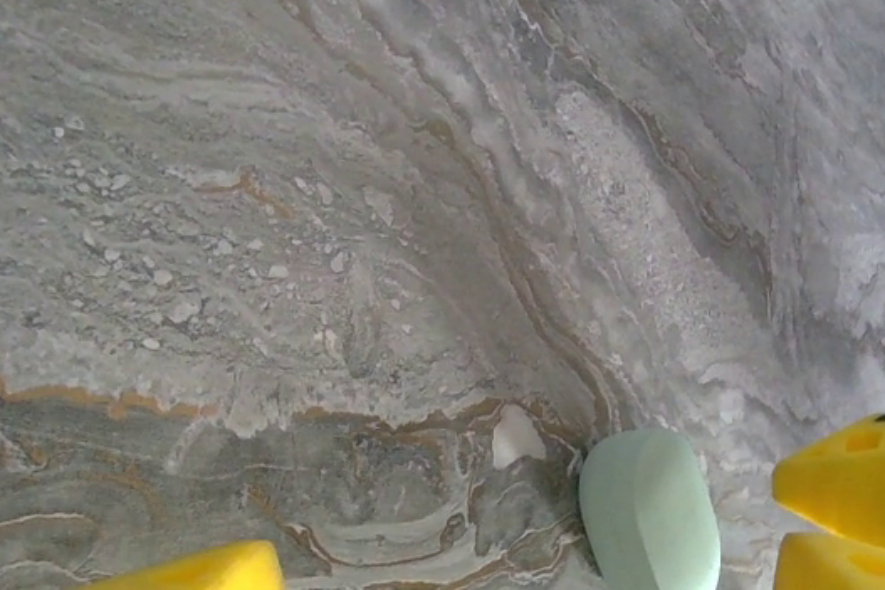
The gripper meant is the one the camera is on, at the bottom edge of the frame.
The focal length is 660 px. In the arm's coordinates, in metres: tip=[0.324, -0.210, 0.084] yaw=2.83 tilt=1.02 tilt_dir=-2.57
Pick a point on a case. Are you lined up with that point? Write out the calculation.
Case: pixel (650, 523)
Going straight down, the gripper lands at: (293, 550)
Offset right in the picture ≈ 0.101 m
Offset up in the picture ≈ 0.005 m
Picture right, in the arm's axes = (cos(yaw), sin(yaw)) = (cos(2.83), sin(2.83)) = (-0.952, 0.307)
Picture up, in the arm's axes = (-sin(yaw), cos(yaw)) = (-0.307, -0.952)
Move = offset right × picture right + offset up × picture up = 0.101 × (-0.952, 0.307) + 0.005 × (-0.307, -0.952) = (-0.098, 0.026) m
New position = tip + move = (0.324, -0.210) + (-0.098, 0.026) = (0.226, -0.184) m
Distance to move = √((-0.098)² + 0.026²) = 0.101 m
Lined up (within 0.02 m)? 0.101 ≥ 0.02, so no
